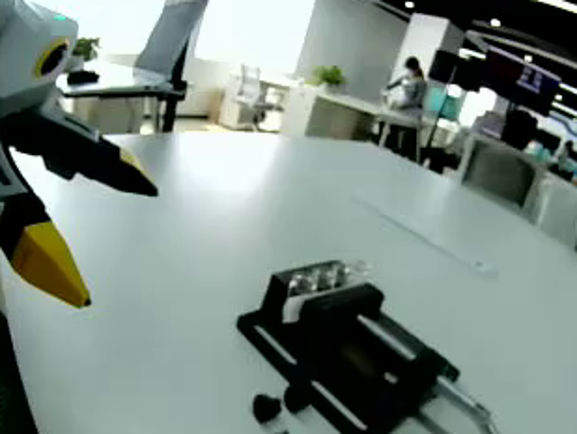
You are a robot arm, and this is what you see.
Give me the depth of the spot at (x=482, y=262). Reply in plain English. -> From the viewpoint of this photo, the spot at (x=482, y=262) is 23.5 in away.
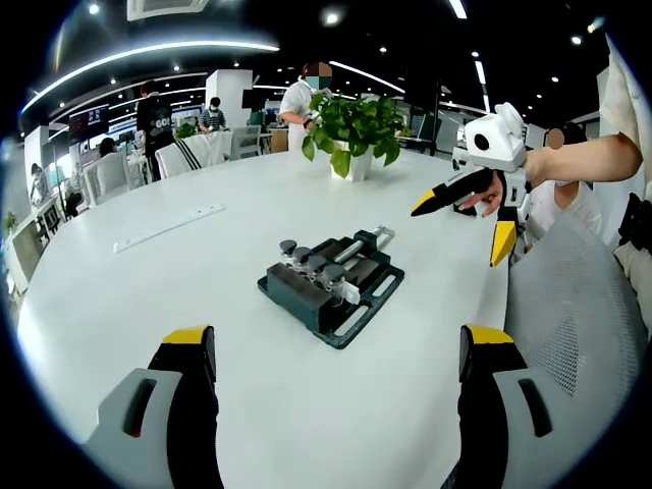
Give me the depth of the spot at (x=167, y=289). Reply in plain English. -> From the viewpoint of this photo, the spot at (x=167, y=289) is 9.1 in away.
